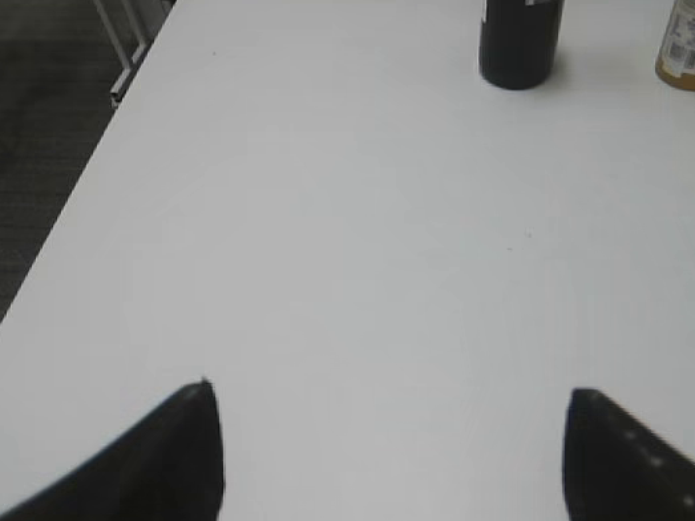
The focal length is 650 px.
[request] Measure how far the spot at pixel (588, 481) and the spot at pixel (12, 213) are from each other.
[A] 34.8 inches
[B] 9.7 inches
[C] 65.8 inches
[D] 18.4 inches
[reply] [C]
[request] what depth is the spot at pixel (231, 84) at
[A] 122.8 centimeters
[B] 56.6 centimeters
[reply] [B]
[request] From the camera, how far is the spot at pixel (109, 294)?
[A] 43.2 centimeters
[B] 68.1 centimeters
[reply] [A]
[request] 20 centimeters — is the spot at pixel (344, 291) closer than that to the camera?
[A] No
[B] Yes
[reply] [A]
